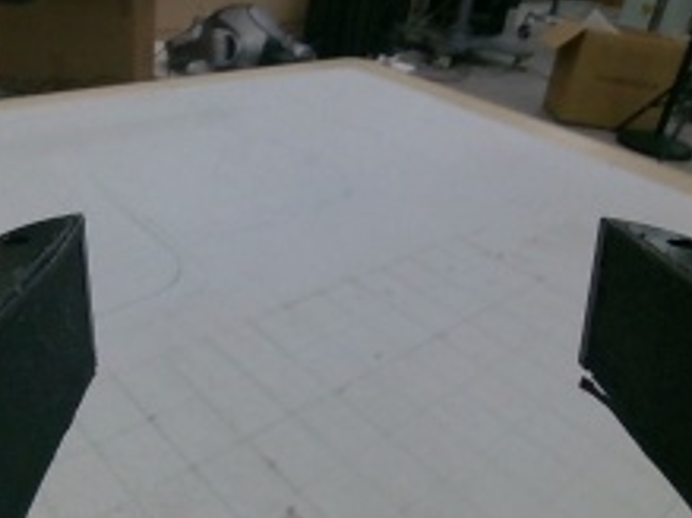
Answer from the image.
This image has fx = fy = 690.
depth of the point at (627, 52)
264 cm
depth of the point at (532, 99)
300 cm
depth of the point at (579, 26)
269 cm
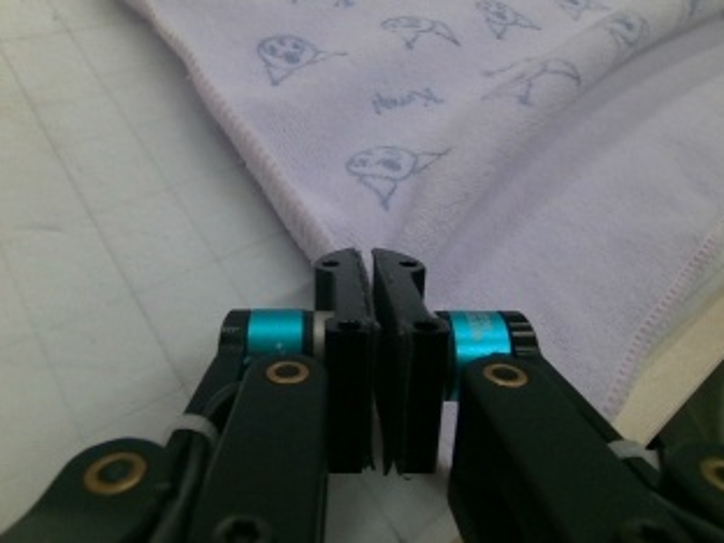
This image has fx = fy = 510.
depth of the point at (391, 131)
15 cm
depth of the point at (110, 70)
14 cm
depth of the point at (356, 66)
17 cm
